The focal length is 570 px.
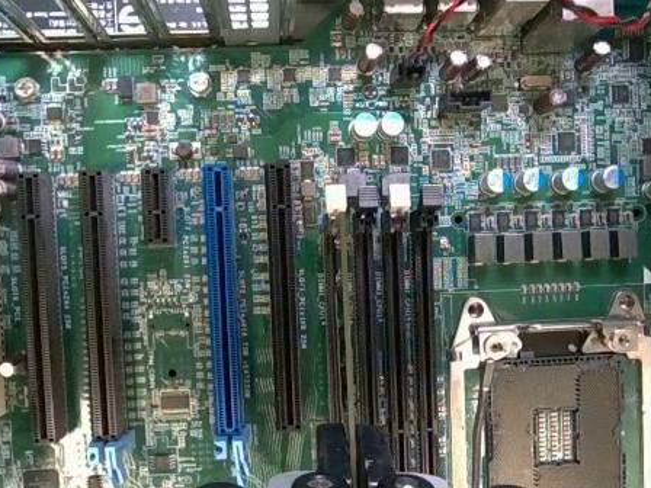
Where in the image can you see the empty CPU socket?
(554, 417)

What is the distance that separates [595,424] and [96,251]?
187 millimetres

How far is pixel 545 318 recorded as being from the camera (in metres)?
0.208

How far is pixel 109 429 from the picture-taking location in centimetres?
18.4

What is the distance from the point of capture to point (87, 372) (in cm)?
19.3

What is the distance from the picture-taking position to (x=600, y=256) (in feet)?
0.670

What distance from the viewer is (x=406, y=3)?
0.192m

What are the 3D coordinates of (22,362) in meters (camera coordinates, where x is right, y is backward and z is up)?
(-0.103, -0.187, -0.040)

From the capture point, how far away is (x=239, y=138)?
0.665ft

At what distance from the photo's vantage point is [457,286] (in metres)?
0.206

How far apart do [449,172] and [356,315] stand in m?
0.061

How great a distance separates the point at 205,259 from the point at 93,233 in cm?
3.8

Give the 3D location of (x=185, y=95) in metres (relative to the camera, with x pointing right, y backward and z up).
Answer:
(-0.049, -0.202, 0.052)

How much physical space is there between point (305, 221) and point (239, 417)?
0.071 meters

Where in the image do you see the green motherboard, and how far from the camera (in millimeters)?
(163, 368), 197 millimeters

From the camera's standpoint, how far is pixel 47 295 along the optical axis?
18.4cm
